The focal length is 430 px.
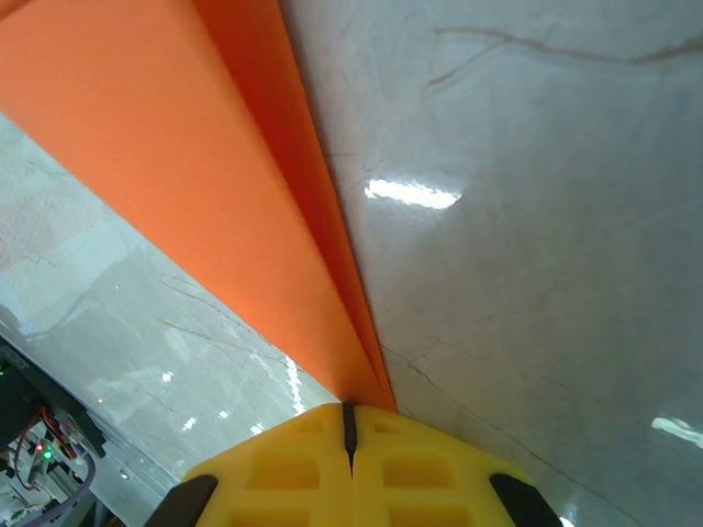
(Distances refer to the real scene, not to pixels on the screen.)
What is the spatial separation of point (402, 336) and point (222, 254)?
3.9cm

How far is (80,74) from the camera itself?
0.248ft

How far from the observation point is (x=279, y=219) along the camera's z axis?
0.07 m

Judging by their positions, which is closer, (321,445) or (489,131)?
(489,131)

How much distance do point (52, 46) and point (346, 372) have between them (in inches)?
3.11

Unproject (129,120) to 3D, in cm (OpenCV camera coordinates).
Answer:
(-3.8, -2.6, 7.6)

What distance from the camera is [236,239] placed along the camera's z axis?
0.08 meters

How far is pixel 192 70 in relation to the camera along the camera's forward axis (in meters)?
0.06

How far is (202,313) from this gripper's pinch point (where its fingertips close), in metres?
0.05

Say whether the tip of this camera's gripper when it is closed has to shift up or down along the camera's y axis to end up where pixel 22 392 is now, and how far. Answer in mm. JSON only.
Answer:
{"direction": "down", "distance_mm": 72}

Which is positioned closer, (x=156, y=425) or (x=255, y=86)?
(x=255, y=86)

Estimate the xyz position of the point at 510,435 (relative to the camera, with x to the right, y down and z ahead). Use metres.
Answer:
(0.026, 0.027, 0.069)

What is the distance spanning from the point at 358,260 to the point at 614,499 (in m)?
0.05

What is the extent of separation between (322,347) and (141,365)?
4.69 inches

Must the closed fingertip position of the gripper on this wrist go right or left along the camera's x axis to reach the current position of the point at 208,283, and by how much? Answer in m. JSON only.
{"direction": "left", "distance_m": 0.033}

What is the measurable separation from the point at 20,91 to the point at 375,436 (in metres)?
0.10

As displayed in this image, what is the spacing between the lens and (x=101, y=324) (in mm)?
172

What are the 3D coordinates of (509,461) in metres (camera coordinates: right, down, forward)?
(0.027, 0.033, 0.072)

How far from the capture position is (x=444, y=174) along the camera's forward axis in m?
0.05

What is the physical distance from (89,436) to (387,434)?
14.02 inches

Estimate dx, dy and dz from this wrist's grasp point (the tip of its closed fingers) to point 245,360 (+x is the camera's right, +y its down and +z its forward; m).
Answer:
(-0.028, -0.010, 0.019)

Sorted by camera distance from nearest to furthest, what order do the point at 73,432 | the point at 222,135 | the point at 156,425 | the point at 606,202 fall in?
the point at 606,202, the point at 222,135, the point at 156,425, the point at 73,432

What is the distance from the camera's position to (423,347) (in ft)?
0.23

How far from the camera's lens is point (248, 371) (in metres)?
0.11

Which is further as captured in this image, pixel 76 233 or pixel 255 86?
pixel 76 233

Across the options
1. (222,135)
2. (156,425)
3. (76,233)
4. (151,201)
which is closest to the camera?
(222,135)

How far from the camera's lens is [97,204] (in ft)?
0.37
